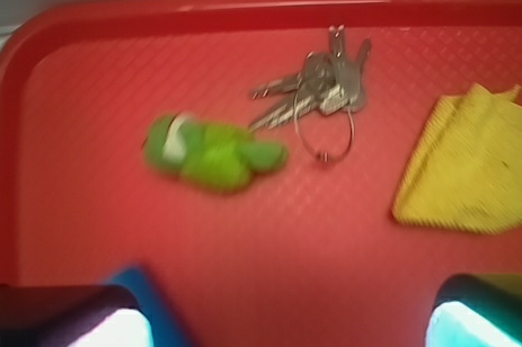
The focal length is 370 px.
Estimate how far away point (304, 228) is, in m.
0.228
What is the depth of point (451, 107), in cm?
22.3
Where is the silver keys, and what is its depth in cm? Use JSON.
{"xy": [316, 90], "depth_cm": 23.4}
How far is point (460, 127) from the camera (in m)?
0.215
